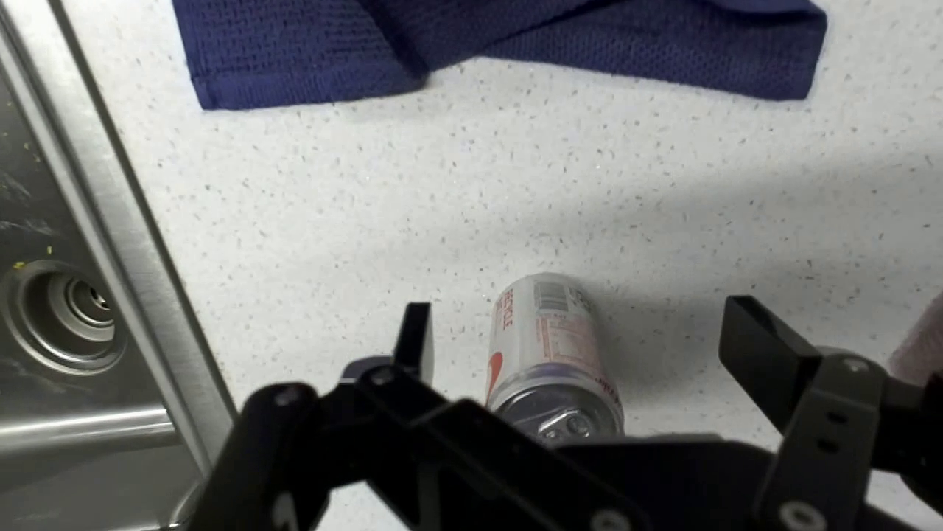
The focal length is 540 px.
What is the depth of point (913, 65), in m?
0.248
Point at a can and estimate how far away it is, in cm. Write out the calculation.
Pixel: (545, 340)
Endpoints: (487, 365), (599, 352)
Apparent size = sqrt((599 - 487)**2 + (365 - 352)**2) = 113 px
Physical size ~ 5.0 cm
Depth = focal length * physical size / apparent size = 540 * 5.0 / 113 = 23.9 cm
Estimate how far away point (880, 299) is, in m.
0.290
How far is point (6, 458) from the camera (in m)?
0.500
